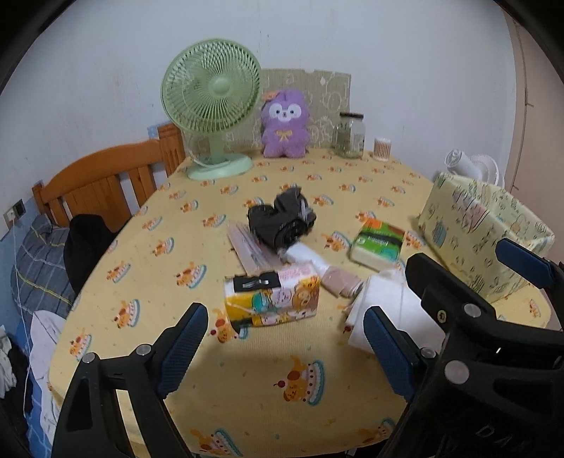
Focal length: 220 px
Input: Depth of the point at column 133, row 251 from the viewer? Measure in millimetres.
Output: Roughly 266 millimetres from the viewpoint.
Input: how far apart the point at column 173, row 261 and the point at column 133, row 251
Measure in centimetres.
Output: Straight line: 8.7 centimetres.
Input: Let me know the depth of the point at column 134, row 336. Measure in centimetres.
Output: Depth: 16.1 centimetres.
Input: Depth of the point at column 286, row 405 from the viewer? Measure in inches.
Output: The camera is 4.9 inches from the point at column 286, row 405.
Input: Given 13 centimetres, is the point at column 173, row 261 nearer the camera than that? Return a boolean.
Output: false
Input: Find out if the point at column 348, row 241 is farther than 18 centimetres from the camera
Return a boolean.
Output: true
